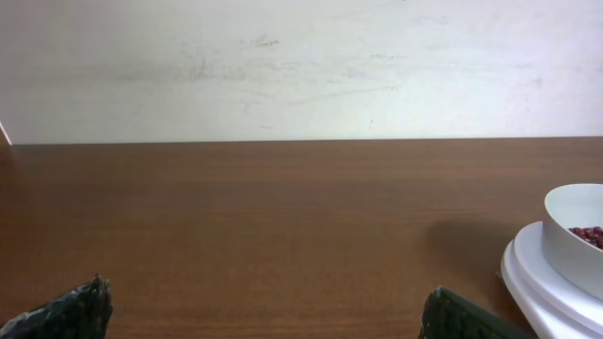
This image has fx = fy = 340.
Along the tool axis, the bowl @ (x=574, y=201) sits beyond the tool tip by 19 cm.
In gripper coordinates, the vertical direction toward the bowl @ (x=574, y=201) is down.
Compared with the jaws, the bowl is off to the right.
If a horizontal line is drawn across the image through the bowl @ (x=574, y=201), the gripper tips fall below it.
